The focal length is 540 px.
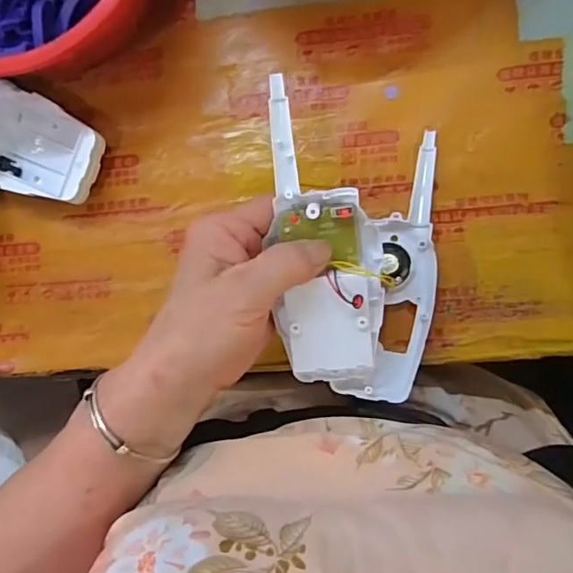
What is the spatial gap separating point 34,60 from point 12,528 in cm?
26.4

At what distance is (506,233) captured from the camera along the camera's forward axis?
0.345 m

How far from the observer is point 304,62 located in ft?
1.170

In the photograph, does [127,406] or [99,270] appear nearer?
[127,406]

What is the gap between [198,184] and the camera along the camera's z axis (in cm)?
36.5

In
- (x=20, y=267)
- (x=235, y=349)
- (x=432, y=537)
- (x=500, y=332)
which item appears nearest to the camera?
(x=432, y=537)

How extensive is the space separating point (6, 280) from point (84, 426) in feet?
0.495

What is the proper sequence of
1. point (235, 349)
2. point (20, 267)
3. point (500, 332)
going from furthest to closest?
point (20, 267), point (500, 332), point (235, 349)

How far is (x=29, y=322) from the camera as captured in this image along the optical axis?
372mm

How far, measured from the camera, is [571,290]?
1.112ft

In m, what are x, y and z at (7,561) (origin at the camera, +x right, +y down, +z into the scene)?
(-0.154, 0.152, 0.282)

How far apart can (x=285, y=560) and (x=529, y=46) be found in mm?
326

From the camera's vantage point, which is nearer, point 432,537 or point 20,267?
point 432,537

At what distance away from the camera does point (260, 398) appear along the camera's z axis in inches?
14.35

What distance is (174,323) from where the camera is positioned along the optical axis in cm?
26.2

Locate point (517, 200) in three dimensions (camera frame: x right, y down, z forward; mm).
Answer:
(143, -53, 341)

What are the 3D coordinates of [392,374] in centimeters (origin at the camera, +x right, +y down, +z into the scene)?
(6.5, 5.4, 32.9)

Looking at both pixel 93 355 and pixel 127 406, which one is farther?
pixel 93 355

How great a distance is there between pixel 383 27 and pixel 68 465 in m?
0.325

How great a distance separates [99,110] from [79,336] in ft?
0.512

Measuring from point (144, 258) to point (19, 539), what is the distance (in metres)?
0.187

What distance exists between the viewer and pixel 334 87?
0.355 metres

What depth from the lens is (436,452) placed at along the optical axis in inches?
10.97
